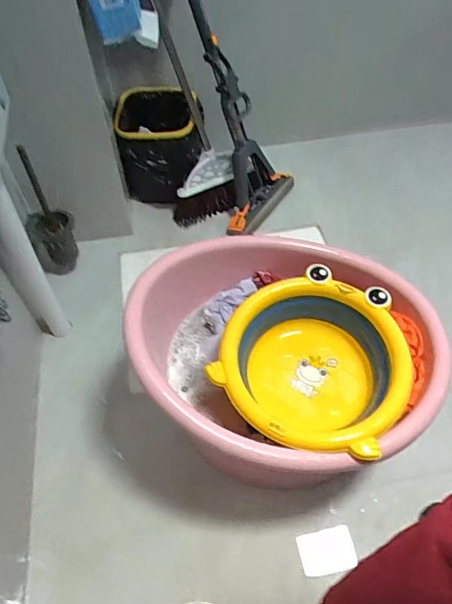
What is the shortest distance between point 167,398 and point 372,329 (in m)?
0.351

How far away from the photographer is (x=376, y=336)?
722 millimetres

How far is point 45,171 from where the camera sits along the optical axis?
1.134 metres

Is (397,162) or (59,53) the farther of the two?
(397,162)

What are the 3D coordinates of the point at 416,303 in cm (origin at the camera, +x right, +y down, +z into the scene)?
(34.7, 0.3, 80.2)

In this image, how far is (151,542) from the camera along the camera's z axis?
0.866m

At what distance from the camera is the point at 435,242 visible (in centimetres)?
133.6

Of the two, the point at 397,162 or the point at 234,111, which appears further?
the point at 397,162

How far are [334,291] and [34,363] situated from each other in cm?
69.1

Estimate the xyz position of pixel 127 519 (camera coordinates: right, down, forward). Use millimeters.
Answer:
(-197, 431, 878)

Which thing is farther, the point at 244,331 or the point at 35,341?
the point at 35,341

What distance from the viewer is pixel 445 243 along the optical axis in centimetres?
133.2

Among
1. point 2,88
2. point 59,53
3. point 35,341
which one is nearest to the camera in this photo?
point 2,88

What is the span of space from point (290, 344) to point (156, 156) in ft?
2.128

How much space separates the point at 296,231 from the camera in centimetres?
124.8

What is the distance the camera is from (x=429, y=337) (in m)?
0.801

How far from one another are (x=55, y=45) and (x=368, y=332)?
32.59 inches

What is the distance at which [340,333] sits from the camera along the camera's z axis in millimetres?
806

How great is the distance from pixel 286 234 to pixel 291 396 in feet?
2.016

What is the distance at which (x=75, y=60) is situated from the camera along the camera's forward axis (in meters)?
0.915

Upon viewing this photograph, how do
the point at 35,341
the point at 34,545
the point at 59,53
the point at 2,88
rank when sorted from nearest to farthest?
the point at 2,88 < the point at 34,545 < the point at 59,53 < the point at 35,341

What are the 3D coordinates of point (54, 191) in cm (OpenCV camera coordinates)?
(-45.7, -29.3, 117.4)

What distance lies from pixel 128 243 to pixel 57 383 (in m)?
0.457
